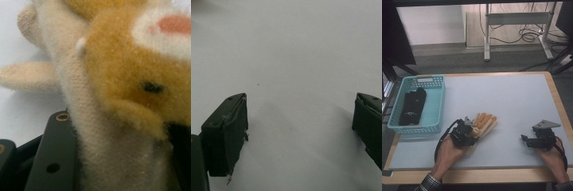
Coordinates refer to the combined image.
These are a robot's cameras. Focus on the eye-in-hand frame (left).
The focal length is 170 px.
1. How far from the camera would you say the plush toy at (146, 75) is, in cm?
5.3
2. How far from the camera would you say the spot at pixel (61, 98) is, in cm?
12.9
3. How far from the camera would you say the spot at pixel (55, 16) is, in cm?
8.0
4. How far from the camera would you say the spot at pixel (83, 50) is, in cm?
6.9
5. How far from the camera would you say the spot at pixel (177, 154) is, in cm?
7.0
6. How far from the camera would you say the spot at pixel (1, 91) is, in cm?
13.6
